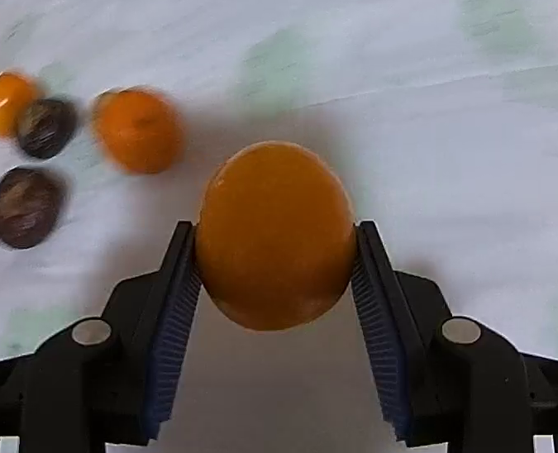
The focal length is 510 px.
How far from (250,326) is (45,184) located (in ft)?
0.488

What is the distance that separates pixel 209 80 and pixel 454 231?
0.155m

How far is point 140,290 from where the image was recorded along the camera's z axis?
0.096 meters

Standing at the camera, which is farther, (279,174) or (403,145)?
(403,145)

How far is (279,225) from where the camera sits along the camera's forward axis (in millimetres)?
106

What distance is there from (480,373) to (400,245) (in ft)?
0.366

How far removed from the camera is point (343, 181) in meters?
0.204

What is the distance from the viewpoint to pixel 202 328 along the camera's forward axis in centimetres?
18.3

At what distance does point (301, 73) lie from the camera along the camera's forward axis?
24.9 centimetres

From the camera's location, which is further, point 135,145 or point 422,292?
point 135,145

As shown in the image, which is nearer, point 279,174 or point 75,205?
point 279,174

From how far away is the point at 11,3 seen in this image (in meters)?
0.417

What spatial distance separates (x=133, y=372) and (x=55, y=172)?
0.206 metres

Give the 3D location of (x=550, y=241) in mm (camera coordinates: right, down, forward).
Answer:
(96, 10, 163)

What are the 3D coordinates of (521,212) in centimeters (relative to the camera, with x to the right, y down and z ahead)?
(8.9, -0.1, 17.4)

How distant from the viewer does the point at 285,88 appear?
0.805 feet

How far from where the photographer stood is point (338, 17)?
0.268m

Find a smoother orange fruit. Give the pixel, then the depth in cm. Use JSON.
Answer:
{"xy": [274, 234], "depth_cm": 10.6}
